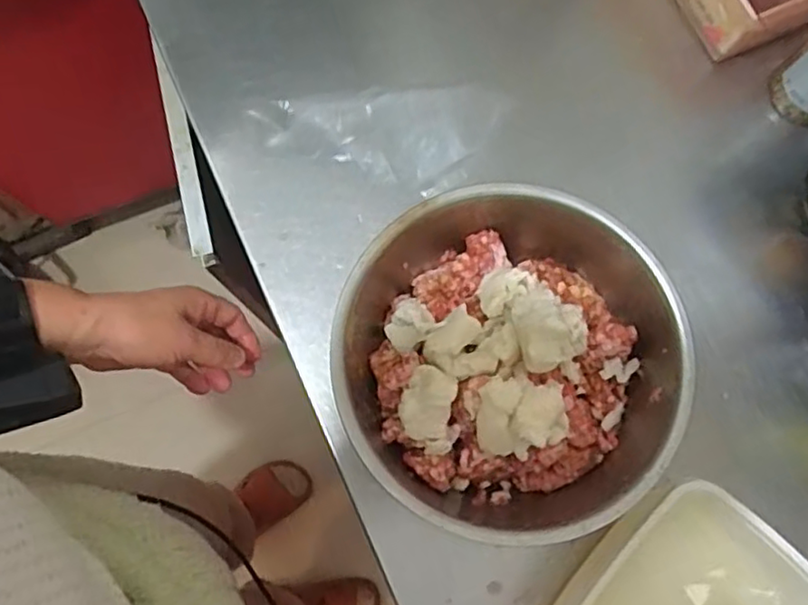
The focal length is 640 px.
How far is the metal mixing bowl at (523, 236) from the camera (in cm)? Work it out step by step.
Edge pixels: (331, 363), (695, 363)
True span ≈ 28.0 cm
Span in pixels = 695 - 331 = 364 px
Depth = focal length · true span / span in pixels = 640 · 28.0 / 364 = 49.2 cm
